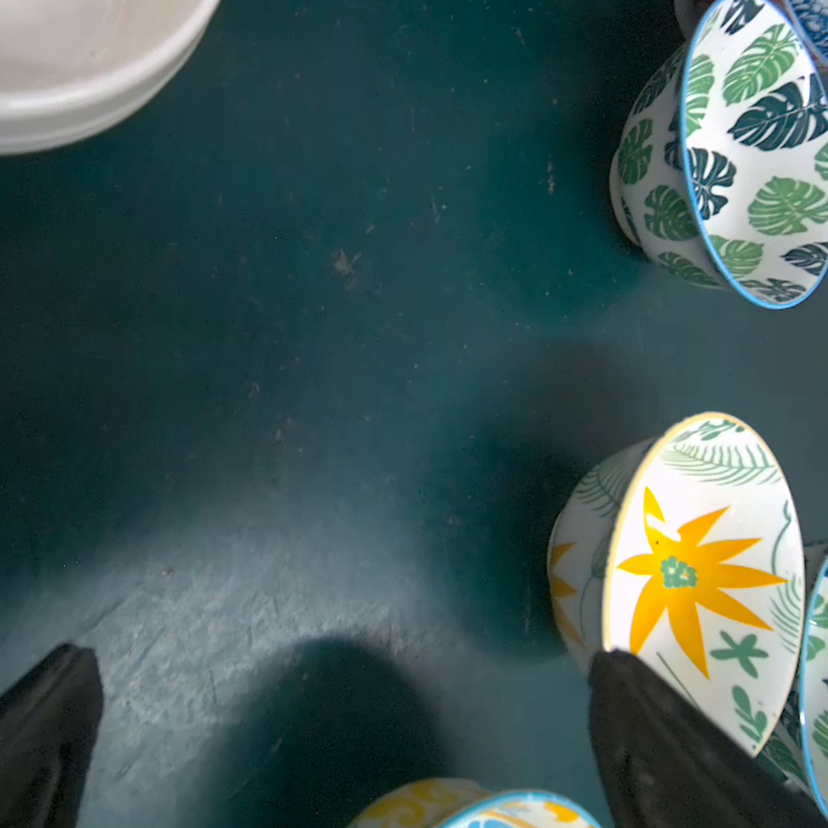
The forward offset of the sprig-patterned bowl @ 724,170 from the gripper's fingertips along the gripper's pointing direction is 212 millimeters.
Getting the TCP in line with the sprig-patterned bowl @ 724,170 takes 183 millimeters to the right and 54 millimeters up.
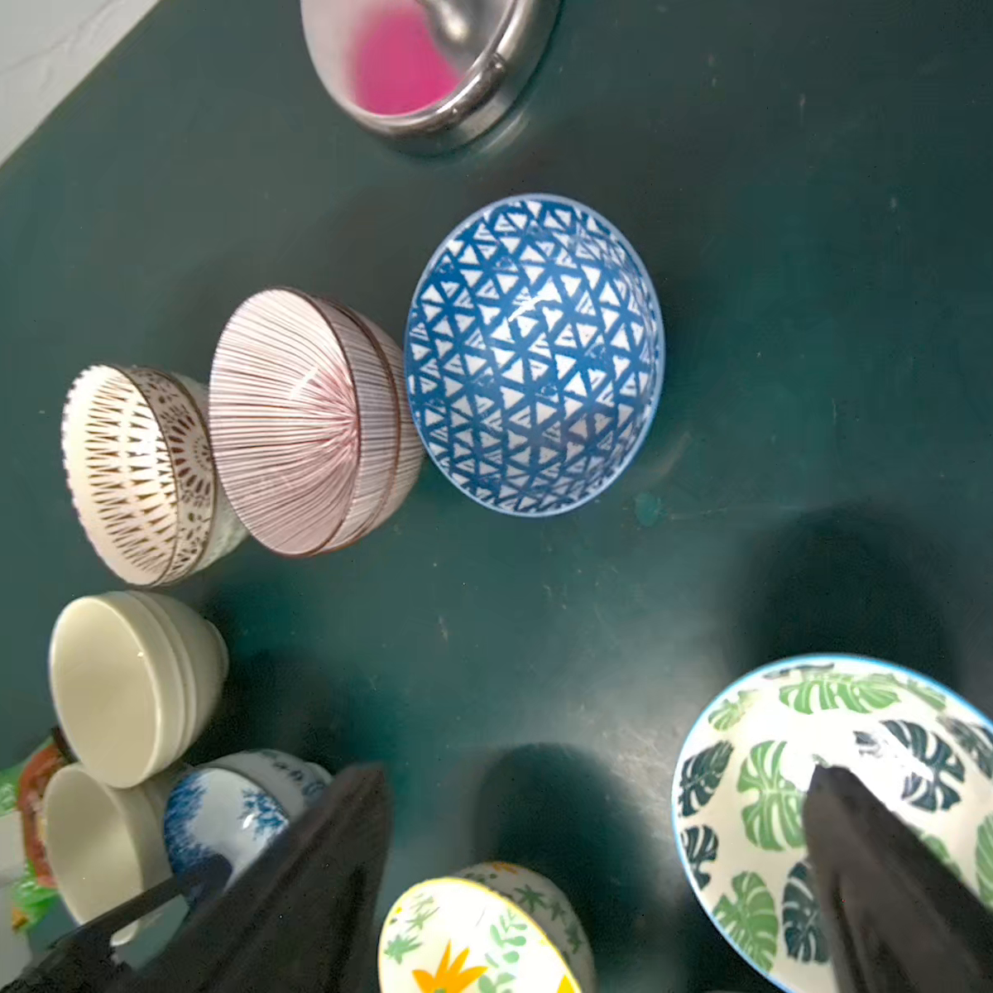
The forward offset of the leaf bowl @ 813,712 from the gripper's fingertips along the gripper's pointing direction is 107 millimeters.
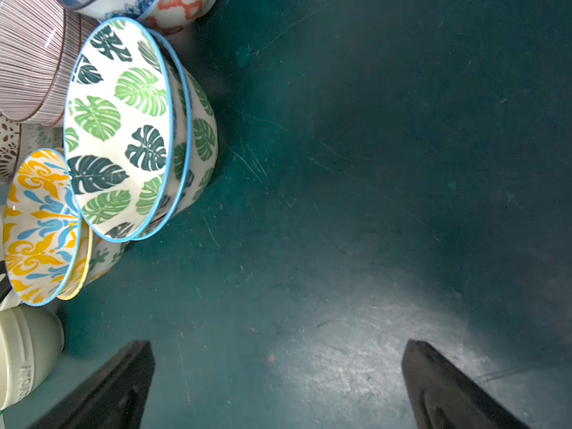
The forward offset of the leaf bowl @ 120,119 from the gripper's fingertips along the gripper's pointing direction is 159 millimeters.
